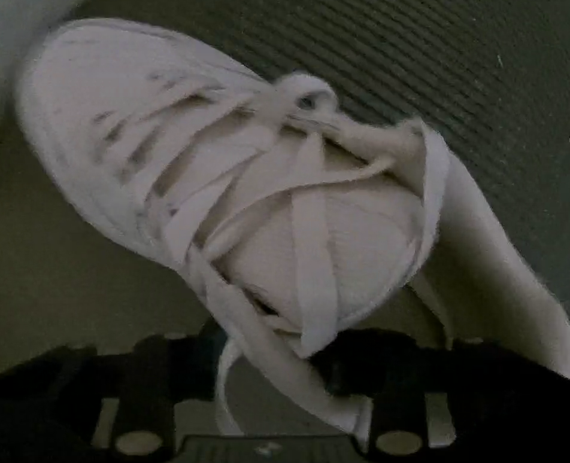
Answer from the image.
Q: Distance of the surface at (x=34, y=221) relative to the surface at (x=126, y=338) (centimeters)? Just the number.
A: 10.8
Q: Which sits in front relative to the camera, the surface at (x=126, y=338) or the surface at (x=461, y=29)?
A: surface at (x=126, y=338)
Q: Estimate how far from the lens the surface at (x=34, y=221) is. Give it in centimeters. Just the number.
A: 28.6
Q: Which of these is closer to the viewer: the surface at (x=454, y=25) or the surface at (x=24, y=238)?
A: surface at (x=24, y=238)
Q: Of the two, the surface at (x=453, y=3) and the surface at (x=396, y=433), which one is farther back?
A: surface at (x=453, y=3)
